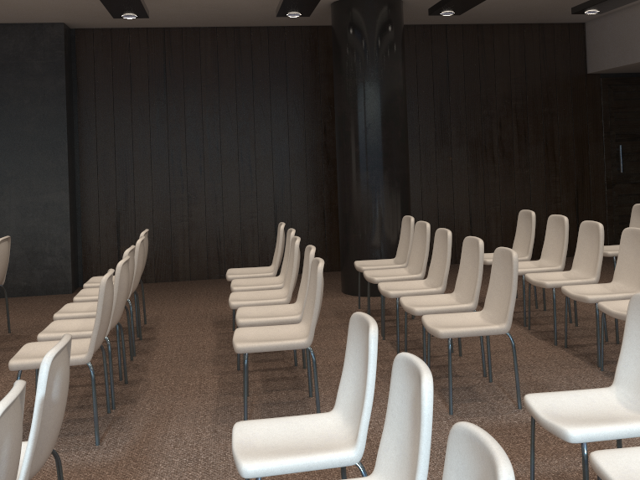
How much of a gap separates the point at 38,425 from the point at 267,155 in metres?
6.88

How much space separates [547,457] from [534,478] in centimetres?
25

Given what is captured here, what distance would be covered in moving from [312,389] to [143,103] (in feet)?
17.5

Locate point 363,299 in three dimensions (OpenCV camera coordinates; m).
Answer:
(0.45, 0.60, 7.72)

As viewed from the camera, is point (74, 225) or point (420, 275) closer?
point (420, 275)

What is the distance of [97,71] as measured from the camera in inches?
347

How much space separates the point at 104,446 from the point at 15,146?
17.5 ft

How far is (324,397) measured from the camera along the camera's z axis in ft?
15.7

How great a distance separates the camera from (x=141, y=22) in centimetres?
847

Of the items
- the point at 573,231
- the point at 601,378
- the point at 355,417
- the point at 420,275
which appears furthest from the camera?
the point at 573,231

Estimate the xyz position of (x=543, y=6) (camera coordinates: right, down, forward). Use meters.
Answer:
(2.63, -2.74, 8.33)

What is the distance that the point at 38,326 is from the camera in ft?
23.3

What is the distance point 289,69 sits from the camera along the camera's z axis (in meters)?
9.14

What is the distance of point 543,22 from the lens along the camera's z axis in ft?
31.0

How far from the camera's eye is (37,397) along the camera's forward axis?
2.55 m

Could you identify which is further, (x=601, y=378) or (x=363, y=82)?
(x=363, y=82)

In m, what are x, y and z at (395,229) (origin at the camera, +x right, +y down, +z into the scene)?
(0.80, -0.11, 7.78)

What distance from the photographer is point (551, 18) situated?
9.15m

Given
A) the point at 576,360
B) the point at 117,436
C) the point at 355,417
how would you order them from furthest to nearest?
the point at 576,360, the point at 117,436, the point at 355,417

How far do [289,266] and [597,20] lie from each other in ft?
19.8

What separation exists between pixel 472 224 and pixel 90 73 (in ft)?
17.2

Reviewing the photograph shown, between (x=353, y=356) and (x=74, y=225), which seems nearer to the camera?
(x=353, y=356)

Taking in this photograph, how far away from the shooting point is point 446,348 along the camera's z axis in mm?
5758
